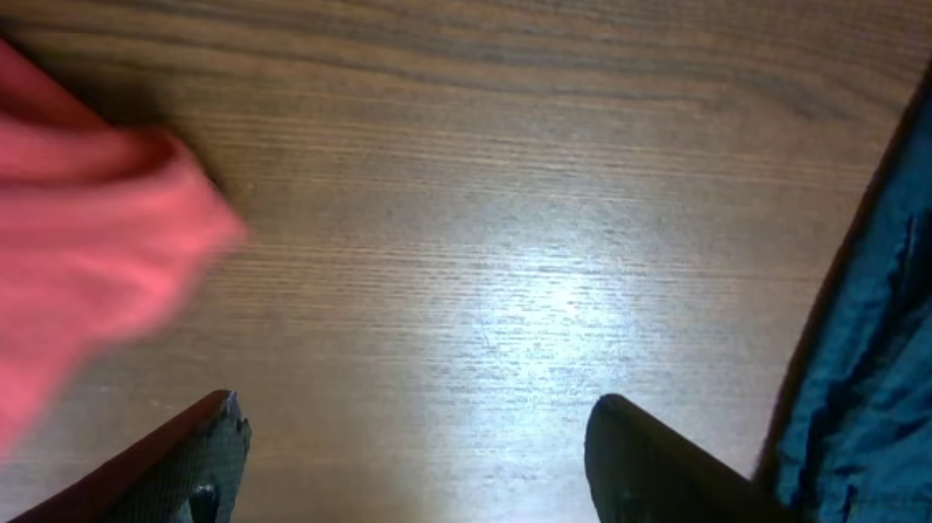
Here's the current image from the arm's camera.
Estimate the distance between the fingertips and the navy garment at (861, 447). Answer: 12.0in.
